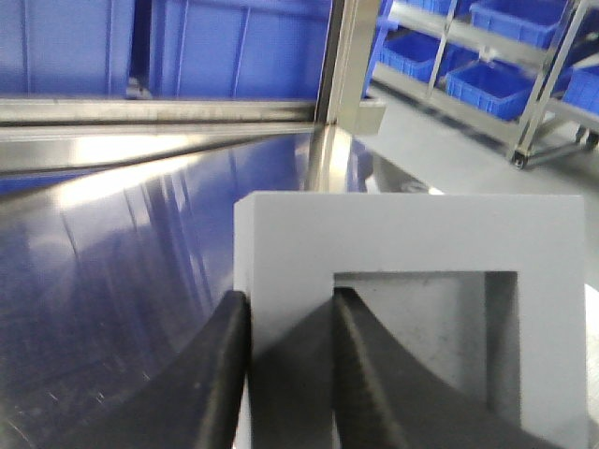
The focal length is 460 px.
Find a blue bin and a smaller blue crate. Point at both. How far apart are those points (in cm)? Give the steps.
Blue bin: at (583, 89), depth ~ 221.6 cm
Smaller blue crate: at (531, 25), depth ~ 228.9 cm
Gap in the image plane ~ 39.3 cm
Depth gap = 228.9 - 221.6 = 7.3 cm
Straight-line distance = sqrt(gap in the image plane**2 + depth gap**2) = sqrt(39.3**2 + 7.3**2) = 40.0 cm
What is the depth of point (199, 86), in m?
0.733
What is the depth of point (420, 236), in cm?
11.9
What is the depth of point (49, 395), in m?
0.334
